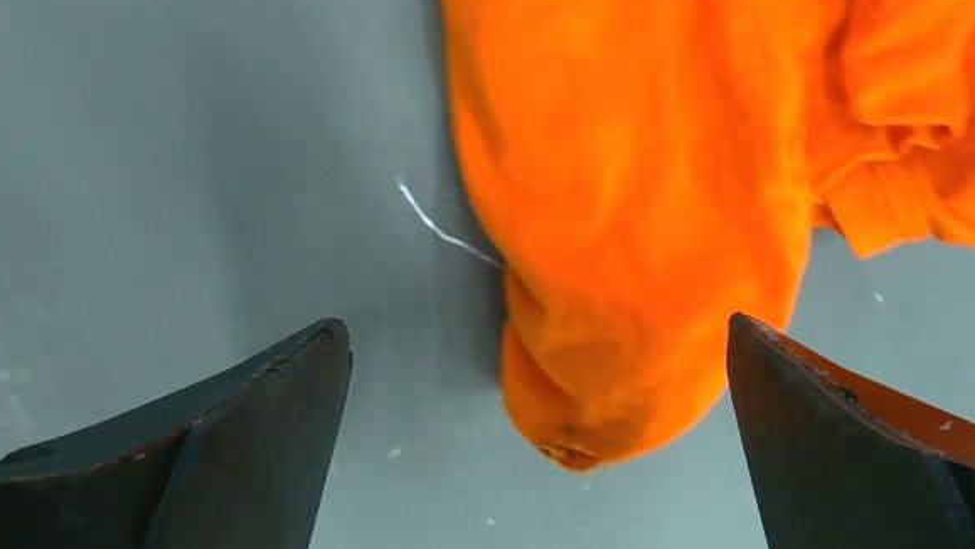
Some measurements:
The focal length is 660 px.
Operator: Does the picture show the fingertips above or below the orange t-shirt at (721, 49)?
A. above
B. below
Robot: B
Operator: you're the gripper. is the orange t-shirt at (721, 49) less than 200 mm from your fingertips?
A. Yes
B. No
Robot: A
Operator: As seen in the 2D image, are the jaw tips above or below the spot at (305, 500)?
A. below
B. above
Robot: B
